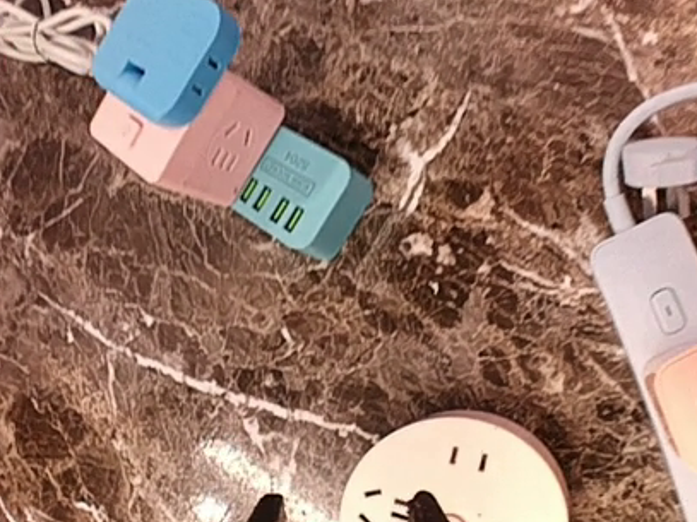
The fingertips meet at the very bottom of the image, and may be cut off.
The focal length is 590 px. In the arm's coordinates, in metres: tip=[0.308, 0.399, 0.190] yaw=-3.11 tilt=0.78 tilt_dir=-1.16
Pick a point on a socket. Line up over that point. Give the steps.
Socket: pixel (651, 271)
Where the gripper would land: (472, 433)
Offset right in the image: about 0.079 m
Offset up in the image: about 0.062 m
Image right, in the arm's axes = (cos(yaw), sin(yaw)) = (cos(-3.11), sin(-3.11)) = (-1.000, -0.032)
Image up, in the arm's axes = (-sin(yaw), cos(yaw)) = (0.032, -1.000)
Move = offset right * image right + offset up * image up = 0.079 * (-1.000, -0.032) + 0.062 * (0.032, -1.000) = (-0.077, -0.065) m
New position = tip + move = (0.308, 0.399) + (-0.077, -0.065) = (0.231, 0.334) m
Length of the move = sqrt((-0.077)^2 + (-0.065)^2) = 0.101 m
Lined up before the move (within 0.02 m)? 0.101 >= 0.02, so no
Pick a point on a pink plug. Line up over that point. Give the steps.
Pink plug: pixel (201, 160)
Where the gripper would land: (472, 433)
Offset right in the image: about -0.107 m
Offset up in the image: about 0.119 m
Image right, in the arm's axes = (cos(yaw), sin(yaw)) = (cos(-3.11), sin(-3.11)) = (-1.000, -0.032)
Image up, in the arm's axes = (-sin(yaw), cos(yaw)) = (0.032, -1.000)
Move = offset right * image right + offset up * image up = -0.107 * (-1.000, -0.032) + 0.119 * (0.032, -1.000) = (0.111, -0.116) m
New position = tip + move = (0.308, 0.399) + (0.111, -0.116) = (0.419, 0.283) m
Length of the move = sqrt(0.111^2 + (-0.116)^2) = 0.161 m
Lined up before the move (within 0.02 m)? 0.161 >= 0.02, so no
